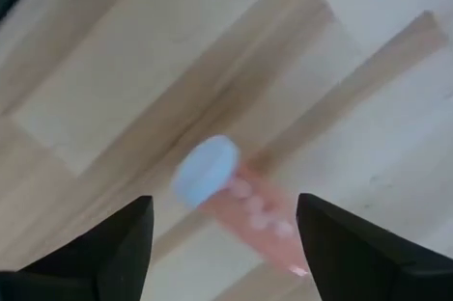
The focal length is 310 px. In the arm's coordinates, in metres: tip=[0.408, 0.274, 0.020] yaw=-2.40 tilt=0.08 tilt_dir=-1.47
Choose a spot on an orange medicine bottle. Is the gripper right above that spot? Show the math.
Orange medicine bottle: pixel (247, 205)
Spot straight below the gripper: (215, 190)
Gap right in the image ≈ 0.016 m
Gap up in the image ≈ -0.012 m
Image right, in the arm's axes = (cos(yaw), sin(yaw)) = (cos(-2.40), sin(-2.40)) = (-0.737, -0.675)
Image up, in the arm's axes = (-sin(yaw), cos(yaw)) = (0.675, -0.737)
Move = gap right × image right + gap up × image up = 0.016 × (-0.737, -0.675) + (-0.012) × (0.675, -0.737) = (-0.020, -0.002) m
Goal = tip + move = (0.408, 0.274) + (-0.020, -0.002) = (0.388, 0.272) m
Length of the move = √((-0.020)² + (-0.002)²) = 0.02010 m
Lined up (within 0.02 m)? 0.02010 ≥ 0.02, so no
